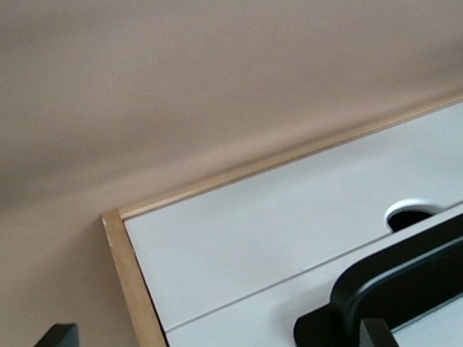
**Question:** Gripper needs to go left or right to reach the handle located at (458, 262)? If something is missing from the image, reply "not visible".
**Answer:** right

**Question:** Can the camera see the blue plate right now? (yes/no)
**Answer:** no

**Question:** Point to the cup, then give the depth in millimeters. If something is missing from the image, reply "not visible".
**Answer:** not visible

